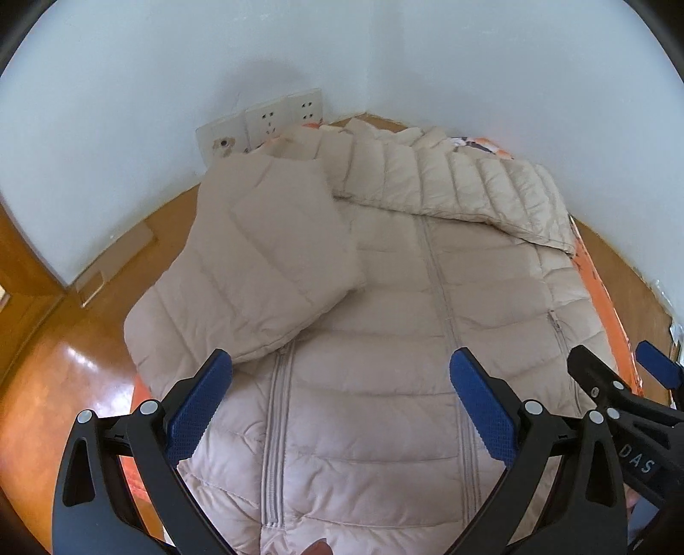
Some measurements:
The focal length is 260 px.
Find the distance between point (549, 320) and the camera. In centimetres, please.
Point (549, 320) sits about 19.7 cm away.
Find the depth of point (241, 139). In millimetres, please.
About 394 mm from the camera.
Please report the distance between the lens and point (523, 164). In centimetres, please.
25.6 cm from the camera.
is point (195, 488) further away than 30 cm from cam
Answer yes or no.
no
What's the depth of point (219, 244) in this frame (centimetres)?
Around 18.6 cm.
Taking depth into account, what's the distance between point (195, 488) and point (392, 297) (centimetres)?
approx 22.3 cm
